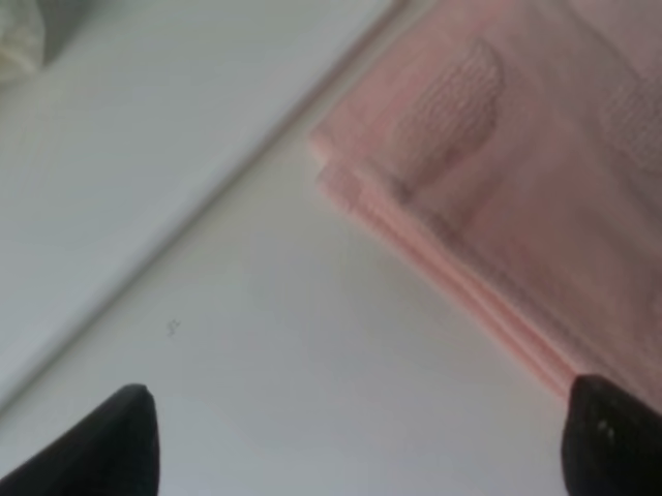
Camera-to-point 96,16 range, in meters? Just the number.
0.211
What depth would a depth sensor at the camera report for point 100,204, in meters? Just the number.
0.202
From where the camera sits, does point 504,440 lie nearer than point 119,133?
Yes.
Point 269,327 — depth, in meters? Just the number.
0.188
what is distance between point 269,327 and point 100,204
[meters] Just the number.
0.068
